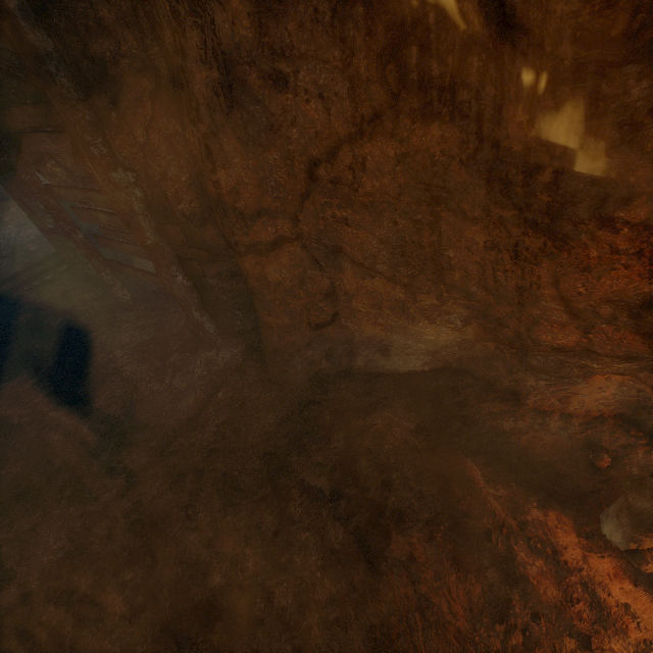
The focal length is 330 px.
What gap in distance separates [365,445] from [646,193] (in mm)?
3079

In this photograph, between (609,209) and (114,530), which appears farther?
(114,530)

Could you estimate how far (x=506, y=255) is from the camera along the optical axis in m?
2.36

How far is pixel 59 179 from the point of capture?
5.33 metres

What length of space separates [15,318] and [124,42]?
22.0 ft

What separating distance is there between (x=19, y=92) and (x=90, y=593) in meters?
5.88

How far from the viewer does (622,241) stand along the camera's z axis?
1.78 m

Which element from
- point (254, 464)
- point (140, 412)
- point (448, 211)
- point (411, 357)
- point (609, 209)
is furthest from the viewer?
point (140, 412)

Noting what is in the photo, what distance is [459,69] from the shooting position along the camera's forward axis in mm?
1780

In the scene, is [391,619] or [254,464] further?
[254,464]

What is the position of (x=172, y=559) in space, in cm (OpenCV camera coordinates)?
(-151, 230, 322)

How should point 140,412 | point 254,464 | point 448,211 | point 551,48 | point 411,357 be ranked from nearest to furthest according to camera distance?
1. point 551,48
2. point 448,211
3. point 254,464
4. point 411,357
5. point 140,412

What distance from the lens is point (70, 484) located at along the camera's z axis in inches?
157

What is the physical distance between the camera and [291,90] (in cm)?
225

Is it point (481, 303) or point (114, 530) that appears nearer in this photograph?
point (481, 303)

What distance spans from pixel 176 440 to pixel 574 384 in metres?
4.59

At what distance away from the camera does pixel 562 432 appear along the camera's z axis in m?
3.42

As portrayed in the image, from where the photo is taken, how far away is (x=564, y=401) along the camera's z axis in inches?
135

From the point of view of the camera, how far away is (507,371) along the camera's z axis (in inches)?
138

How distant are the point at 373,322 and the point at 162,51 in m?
3.31

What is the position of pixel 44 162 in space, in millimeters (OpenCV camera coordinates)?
(-4415, -2563, 5109)

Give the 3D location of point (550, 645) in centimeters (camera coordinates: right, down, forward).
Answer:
(165, 236, 241)

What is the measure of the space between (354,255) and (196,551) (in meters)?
3.33
